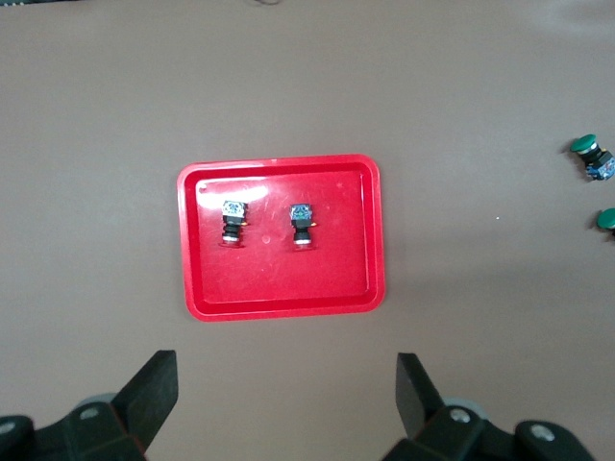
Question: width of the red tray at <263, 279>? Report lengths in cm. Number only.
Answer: 33.3

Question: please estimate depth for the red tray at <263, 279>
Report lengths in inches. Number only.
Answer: 25.5

